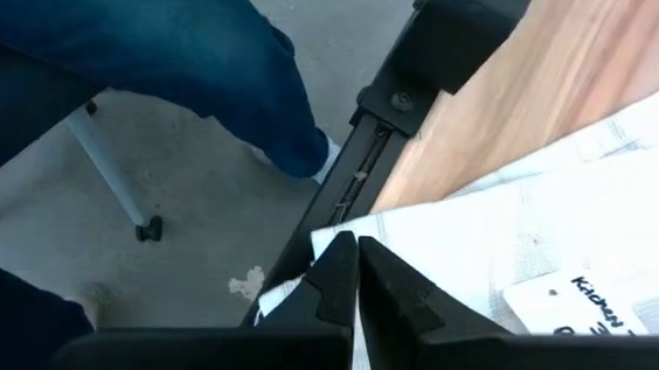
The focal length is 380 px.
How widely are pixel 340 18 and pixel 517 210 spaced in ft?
3.278

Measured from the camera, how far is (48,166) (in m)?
0.905

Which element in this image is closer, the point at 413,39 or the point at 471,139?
the point at 413,39

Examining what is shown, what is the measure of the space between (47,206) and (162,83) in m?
0.696

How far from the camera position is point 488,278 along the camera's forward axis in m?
0.143

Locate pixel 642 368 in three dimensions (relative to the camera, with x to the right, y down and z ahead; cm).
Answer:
(2.9, 1.7, 3.6)

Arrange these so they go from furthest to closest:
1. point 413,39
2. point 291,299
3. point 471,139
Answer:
point 471,139, point 413,39, point 291,299

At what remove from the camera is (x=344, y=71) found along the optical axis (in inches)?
39.62

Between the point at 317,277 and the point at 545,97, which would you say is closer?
the point at 317,277

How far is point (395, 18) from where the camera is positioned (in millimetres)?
1051

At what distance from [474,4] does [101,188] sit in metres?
1.011

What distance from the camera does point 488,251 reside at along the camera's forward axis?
0.475 ft

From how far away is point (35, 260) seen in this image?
86.4 centimetres

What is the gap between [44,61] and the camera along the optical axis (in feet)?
1.374

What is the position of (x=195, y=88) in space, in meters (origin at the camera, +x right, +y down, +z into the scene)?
(-0.155, -0.112, 0.430)

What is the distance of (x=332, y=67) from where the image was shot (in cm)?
100.5

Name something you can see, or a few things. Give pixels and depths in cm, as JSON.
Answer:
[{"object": "label", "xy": [583, 293], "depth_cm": 13.9}]
